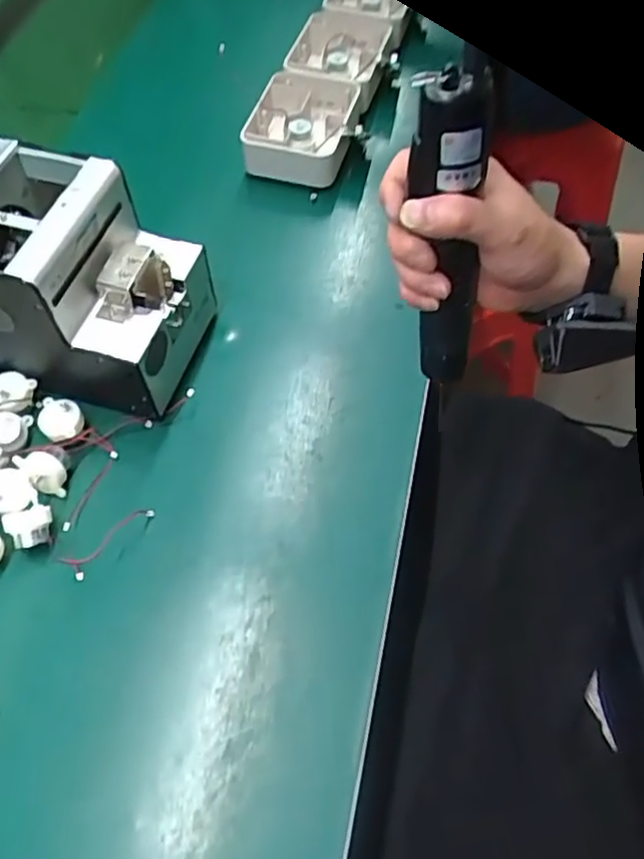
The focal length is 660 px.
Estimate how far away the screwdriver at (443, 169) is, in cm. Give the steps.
Opposite edges: (455, 64), (435, 383)
Actual size across the view ~ 19.1 cm
Size in the image = sqrt((455 - 435)**2 + (383 - 64)**2) = 320 px
Depth = focal length * actual size / size in the image = 660 * 19.1 / 320 = 39.4 cm
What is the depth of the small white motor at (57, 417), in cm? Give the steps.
Opposite edges: (36, 420), (84, 420)
Actual size across the view ~ 3.8 cm
Size in the image = 84 - 36 = 48 px
Depth = focal length * actual size / size in the image = 660 * 3.8 / 48 = 52.2 cm
